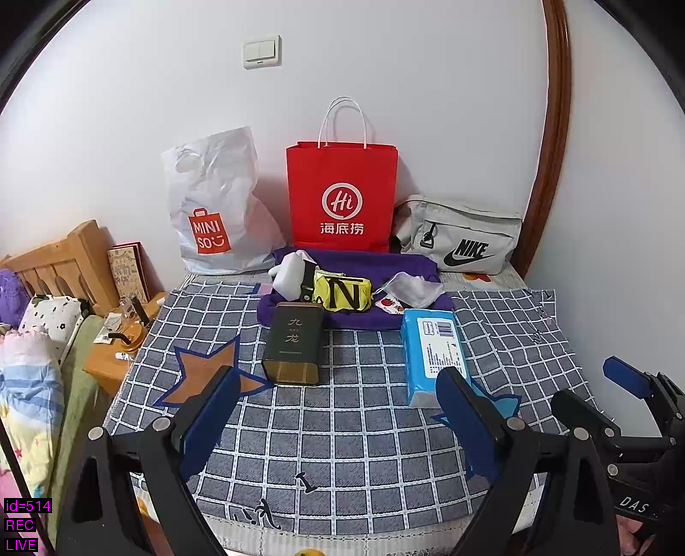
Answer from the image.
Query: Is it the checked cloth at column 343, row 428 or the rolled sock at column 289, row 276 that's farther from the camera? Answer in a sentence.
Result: The rolled sock sits farther back.
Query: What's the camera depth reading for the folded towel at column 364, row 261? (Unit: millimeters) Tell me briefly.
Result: Estimated at 610 millimetres.
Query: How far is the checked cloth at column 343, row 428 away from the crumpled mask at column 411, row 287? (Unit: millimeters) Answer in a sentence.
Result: It's about 327 millimetres.
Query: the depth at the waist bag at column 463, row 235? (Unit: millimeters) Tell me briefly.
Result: Maybe 566 millimetres.
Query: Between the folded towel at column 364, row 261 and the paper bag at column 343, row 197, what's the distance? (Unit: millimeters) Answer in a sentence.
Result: That's roughly 159 millimetres.
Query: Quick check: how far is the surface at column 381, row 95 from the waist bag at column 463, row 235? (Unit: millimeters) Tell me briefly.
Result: ~393 millimetres
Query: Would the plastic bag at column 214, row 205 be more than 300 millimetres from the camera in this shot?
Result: Yes
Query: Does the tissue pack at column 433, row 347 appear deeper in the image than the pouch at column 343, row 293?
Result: No
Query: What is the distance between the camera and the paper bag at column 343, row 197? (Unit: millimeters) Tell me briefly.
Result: About 532 millimetres from the camera.
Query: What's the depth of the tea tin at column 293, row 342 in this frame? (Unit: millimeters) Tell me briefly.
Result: Looks like 365 millimetres.
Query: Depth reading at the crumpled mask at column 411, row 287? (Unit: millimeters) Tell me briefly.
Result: About 541 millimetres from the camera.
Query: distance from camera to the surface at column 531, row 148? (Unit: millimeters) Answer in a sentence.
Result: I'd say 528 millimetres.
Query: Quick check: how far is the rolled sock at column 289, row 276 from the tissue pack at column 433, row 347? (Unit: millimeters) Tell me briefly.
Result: ~276 millimetres
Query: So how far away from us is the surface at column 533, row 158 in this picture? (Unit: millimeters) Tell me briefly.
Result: Approximately 545 millimetres.
